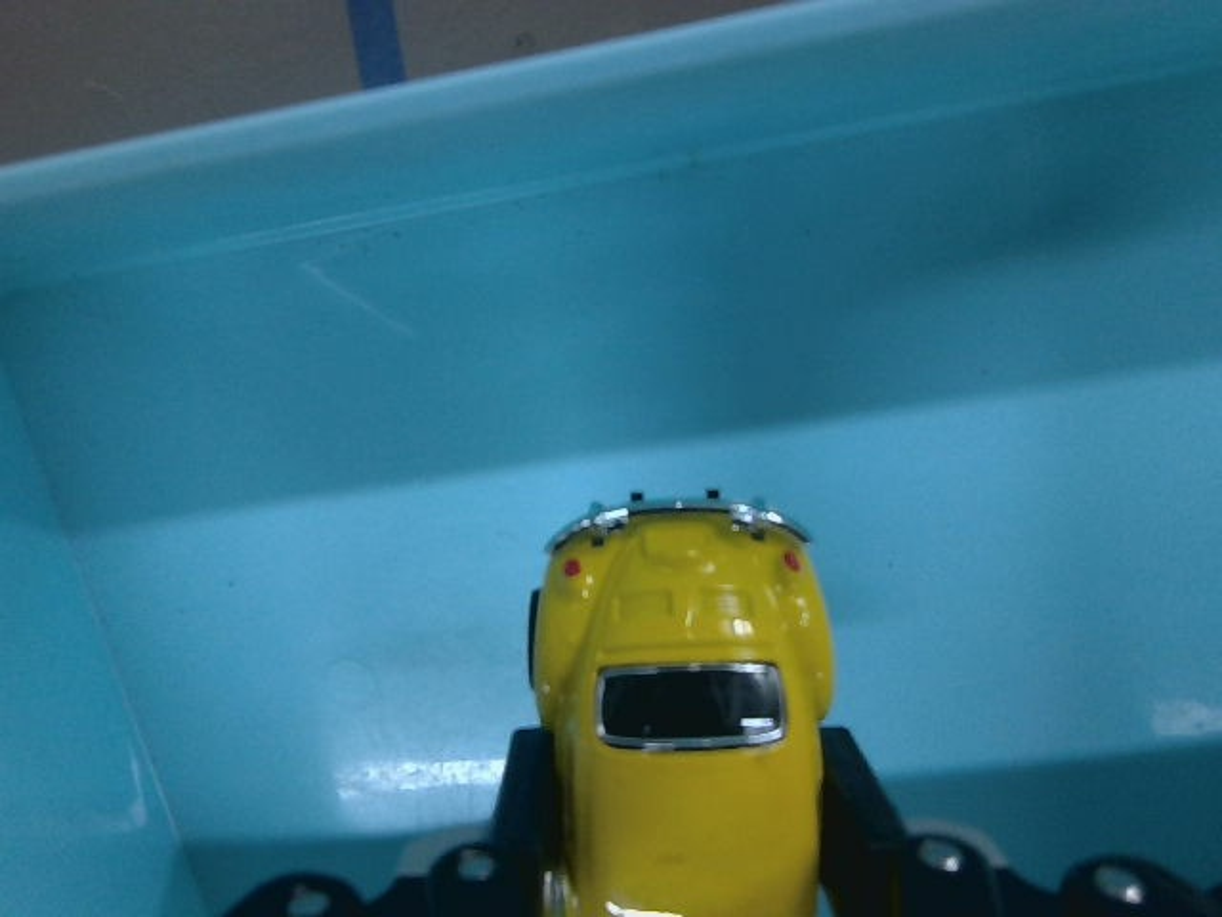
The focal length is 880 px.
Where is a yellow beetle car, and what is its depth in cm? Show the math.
Location: (680, 639)
Edges: (537, 703), (829, 703)
Apparent size = 829 - 537 = 292 px
Real size ≈ 4.5 cm
Depth = focal length × real size / apparent size = 880 × 4.5 / 292 = 13.6 cm
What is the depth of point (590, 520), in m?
0.139
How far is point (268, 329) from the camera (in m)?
0.204
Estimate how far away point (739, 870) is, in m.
0.122
